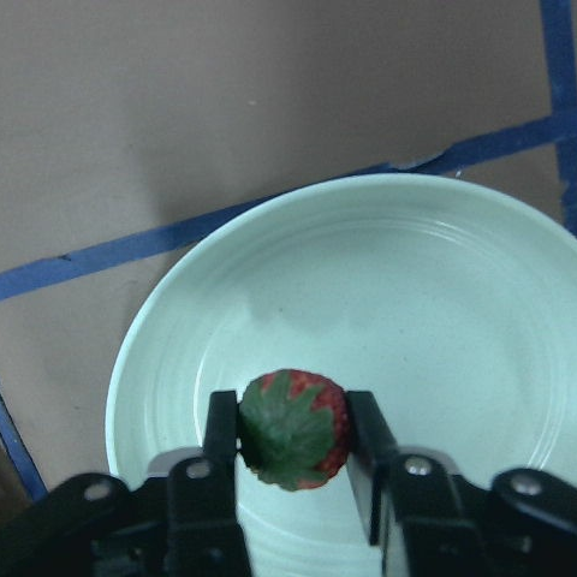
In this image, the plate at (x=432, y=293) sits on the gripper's right.
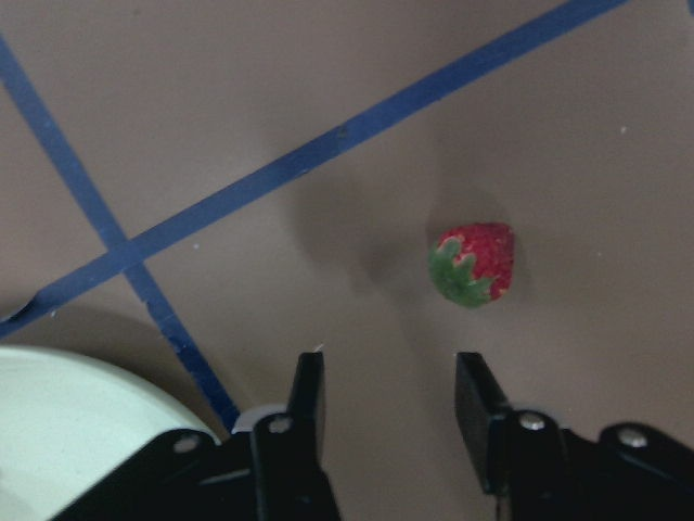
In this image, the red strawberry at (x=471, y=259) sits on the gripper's right.
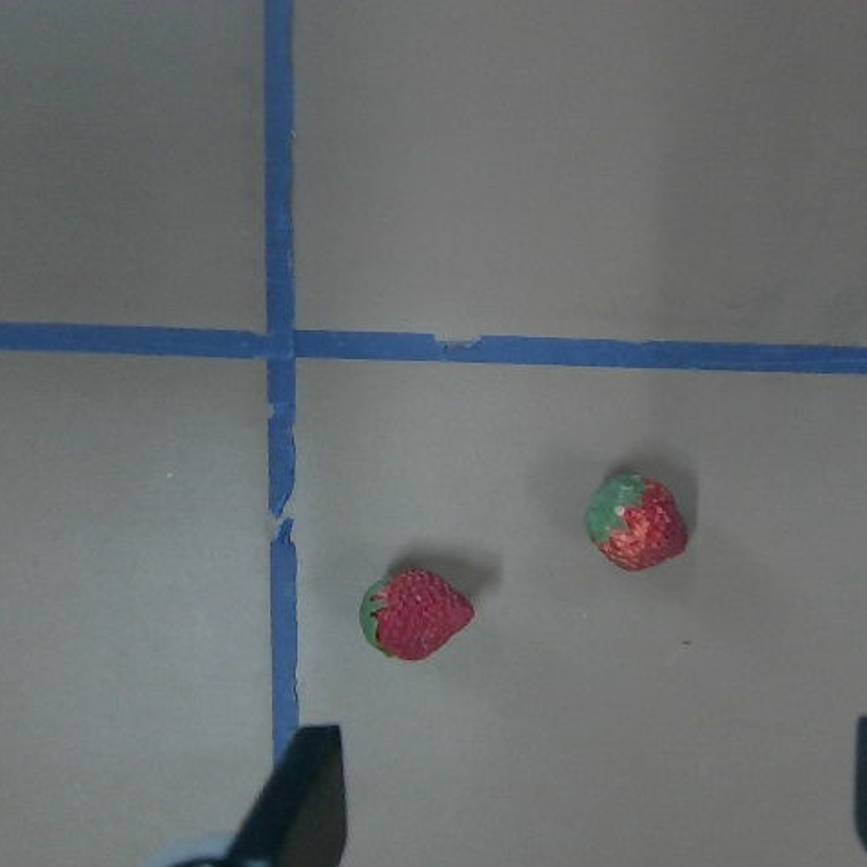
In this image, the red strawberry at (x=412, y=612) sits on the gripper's left.
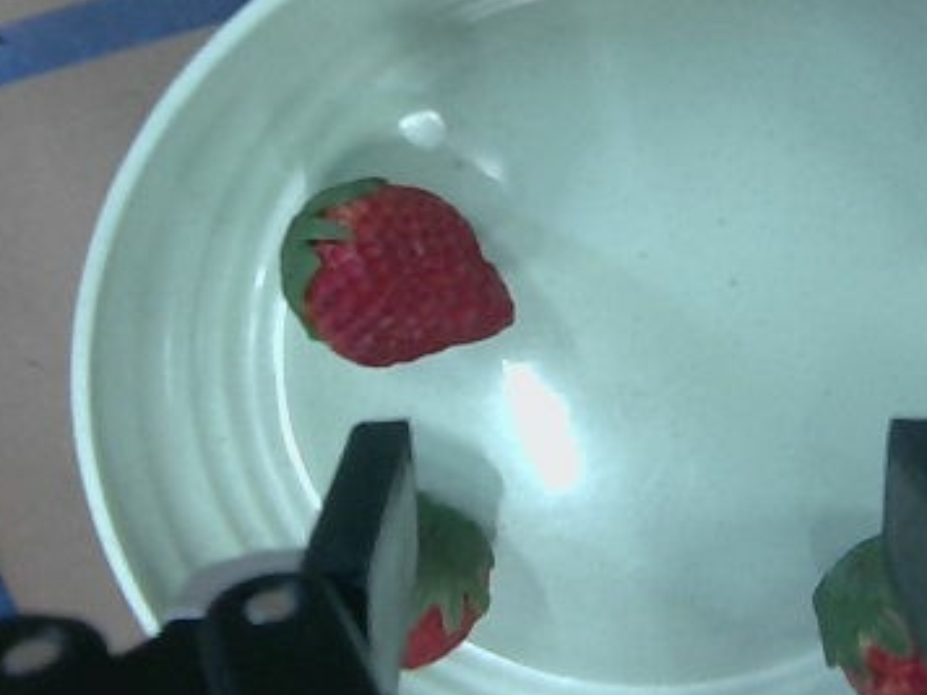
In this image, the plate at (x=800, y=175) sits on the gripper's right.
